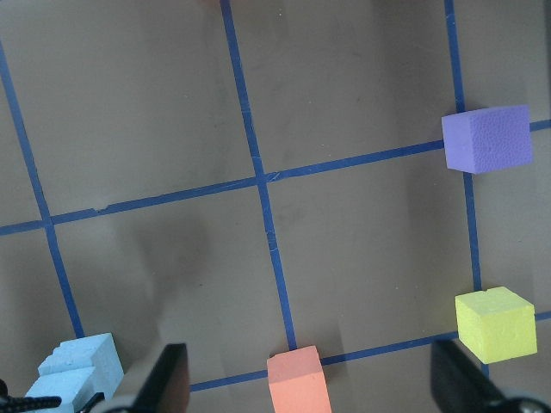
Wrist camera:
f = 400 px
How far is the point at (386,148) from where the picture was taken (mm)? 454 mm
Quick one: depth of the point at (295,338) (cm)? 49.0 cm
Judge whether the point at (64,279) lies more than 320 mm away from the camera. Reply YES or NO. YES
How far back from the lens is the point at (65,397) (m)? 0.380 m
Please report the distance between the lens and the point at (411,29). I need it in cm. 43.2 cm
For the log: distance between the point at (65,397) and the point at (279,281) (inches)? 9.6 in
